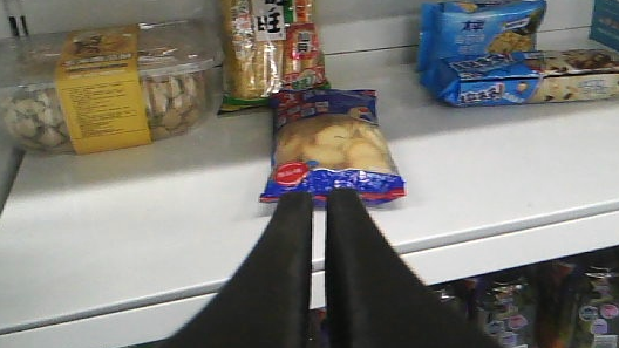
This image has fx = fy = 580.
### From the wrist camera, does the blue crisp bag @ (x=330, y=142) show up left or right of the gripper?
right

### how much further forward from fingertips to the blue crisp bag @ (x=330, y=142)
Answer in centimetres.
36.0 centimetres

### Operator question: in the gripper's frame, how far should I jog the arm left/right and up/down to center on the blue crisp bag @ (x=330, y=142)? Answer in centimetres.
right: 1.7 centimetres, down: 15.7 centimetres

